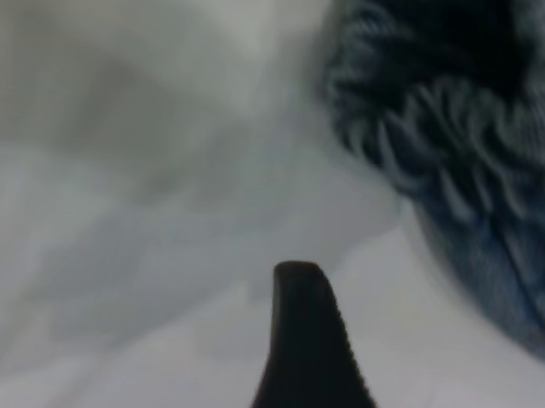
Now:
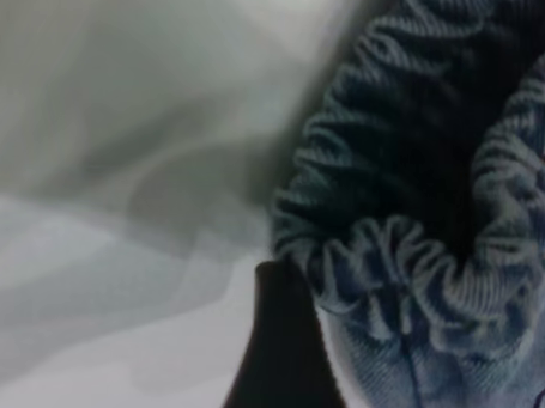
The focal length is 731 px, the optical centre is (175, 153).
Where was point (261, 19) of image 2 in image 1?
out of view
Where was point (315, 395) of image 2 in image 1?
on the gripper
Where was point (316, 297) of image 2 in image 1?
[388, 172]
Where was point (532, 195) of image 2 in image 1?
out of view
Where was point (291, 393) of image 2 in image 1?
on the gripper
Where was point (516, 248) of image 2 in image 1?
out of view
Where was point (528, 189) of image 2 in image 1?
out of view
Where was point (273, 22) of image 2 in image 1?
out of view
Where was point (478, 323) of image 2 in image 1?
out of view
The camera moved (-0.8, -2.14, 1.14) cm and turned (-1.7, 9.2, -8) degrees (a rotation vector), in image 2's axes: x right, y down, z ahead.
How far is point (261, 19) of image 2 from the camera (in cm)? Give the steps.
Same point in image 1: out of view, so can't triangulate
Depth ≈ 12.0 cm
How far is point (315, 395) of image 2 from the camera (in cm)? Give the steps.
Same point in image 1: it moves with the camera, so can't triangulate
Depth ≈ 8.6 cm
